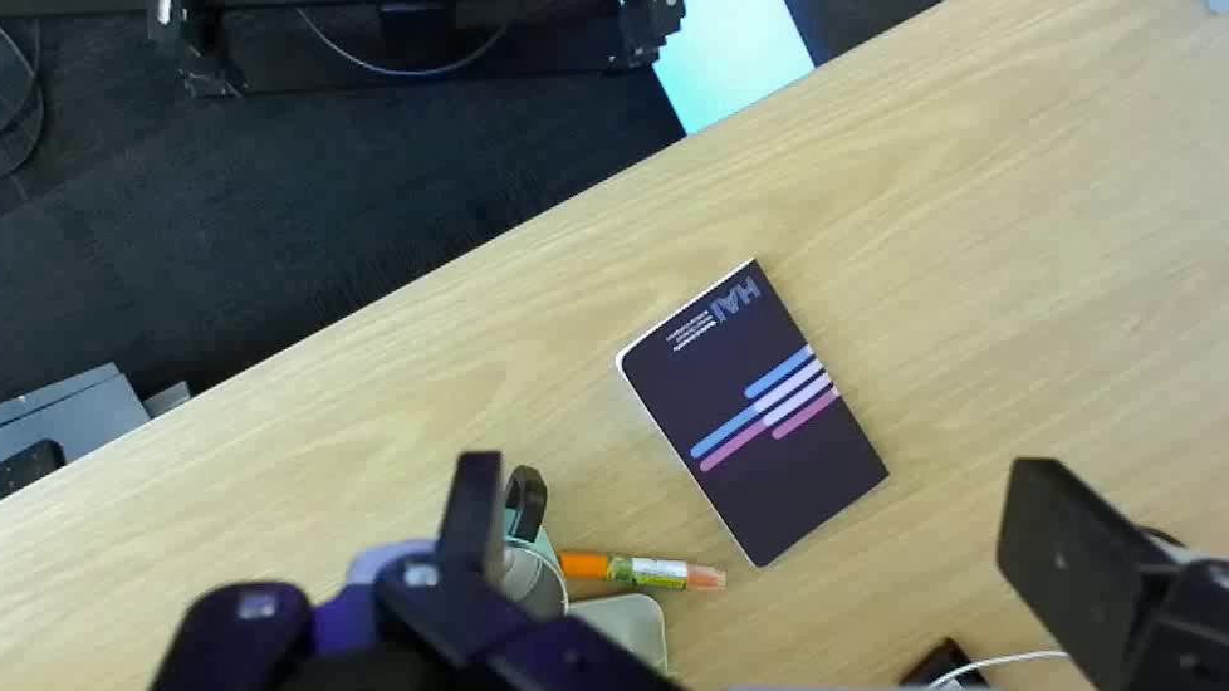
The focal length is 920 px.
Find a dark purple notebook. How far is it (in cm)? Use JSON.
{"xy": [729, 378], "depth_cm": 70.1}
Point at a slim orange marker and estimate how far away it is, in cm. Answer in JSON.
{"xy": [651, 573], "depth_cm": 70.9}
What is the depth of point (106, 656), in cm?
68.9
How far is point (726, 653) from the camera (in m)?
0.753
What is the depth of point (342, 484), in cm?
68.8
